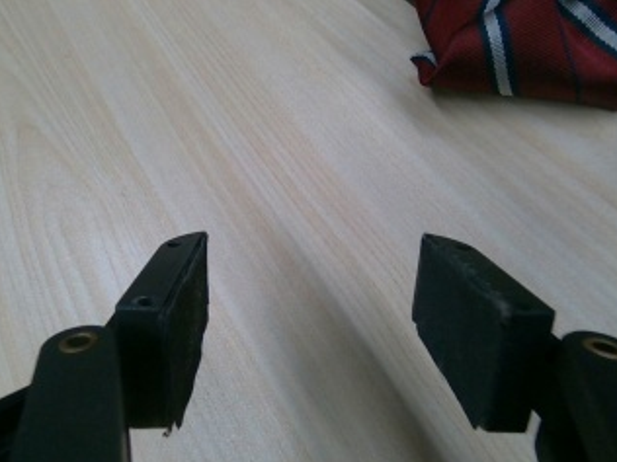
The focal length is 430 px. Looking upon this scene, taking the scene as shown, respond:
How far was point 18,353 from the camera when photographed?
14.2 centimetres

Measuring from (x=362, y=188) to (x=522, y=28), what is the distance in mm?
66

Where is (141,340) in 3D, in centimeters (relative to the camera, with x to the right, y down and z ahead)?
(-2.7, 1.8, 6.6)

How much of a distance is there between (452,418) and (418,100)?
0.106 metres

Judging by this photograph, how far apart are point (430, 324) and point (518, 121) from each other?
0.091m

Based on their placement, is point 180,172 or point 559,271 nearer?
point 559,271

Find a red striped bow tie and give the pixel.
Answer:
(539, 47)

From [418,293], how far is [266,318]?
5.6cm

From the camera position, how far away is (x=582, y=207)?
0.138 m

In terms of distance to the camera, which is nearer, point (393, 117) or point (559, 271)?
point (559, 271)

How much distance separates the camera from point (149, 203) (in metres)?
0.155

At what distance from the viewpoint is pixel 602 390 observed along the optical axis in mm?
59

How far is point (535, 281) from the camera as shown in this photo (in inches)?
5.22

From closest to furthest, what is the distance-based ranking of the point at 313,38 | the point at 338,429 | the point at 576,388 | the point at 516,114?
the point at 576,388 < the point at 338,429 < the point at 516,114 < the point at 313,38

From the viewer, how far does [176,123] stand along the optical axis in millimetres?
165

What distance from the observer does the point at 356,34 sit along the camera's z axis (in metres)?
0.169

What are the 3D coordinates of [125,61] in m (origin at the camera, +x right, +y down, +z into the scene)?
(-0.080, -0.075, 0.180)

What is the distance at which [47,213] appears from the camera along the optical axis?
0.159 m
